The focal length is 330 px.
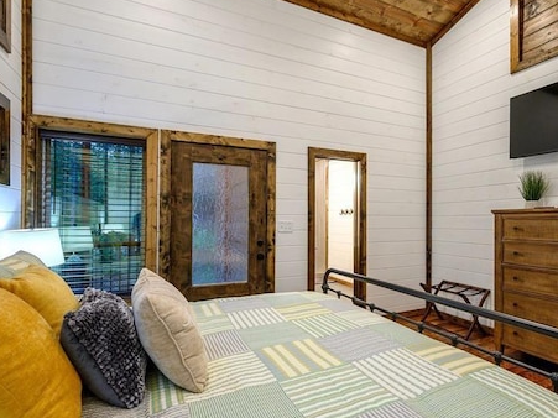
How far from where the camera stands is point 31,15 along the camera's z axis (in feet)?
9.58

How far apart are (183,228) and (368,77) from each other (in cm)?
274

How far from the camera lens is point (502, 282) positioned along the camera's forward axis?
2684 millimetres

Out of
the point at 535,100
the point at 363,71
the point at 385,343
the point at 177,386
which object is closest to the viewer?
the point at 177,386

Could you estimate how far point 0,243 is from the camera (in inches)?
85.2

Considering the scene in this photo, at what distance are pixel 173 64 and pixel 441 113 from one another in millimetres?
3098

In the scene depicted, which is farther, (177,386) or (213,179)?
(213,179)

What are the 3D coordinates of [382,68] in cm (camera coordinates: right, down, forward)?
(129, -171, 405)

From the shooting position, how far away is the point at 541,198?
2.84 meters

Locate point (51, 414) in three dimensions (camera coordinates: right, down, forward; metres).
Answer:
(-0.55, 0.51, 0.87)

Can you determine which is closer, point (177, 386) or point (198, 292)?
point (177, 386)

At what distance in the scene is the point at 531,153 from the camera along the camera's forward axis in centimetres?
288

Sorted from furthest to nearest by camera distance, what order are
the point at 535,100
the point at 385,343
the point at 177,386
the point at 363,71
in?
the point at 363,71 > the point at 535,100 > the point at 385,343 > the point at 177,386

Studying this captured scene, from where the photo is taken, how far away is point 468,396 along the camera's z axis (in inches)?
38.1

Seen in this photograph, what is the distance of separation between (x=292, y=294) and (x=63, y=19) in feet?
9.42

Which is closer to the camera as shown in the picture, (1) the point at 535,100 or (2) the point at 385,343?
(2) the point at 385,343

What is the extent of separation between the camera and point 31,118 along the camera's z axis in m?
2.87

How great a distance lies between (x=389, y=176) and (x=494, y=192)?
1186 mm

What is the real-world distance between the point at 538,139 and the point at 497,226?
915 mm

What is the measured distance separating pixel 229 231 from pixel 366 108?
2.19 m

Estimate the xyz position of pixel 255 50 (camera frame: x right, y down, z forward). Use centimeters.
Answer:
(-21, -161, 355)

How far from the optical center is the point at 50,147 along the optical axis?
3.03 meters

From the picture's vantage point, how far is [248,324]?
5.78 ft
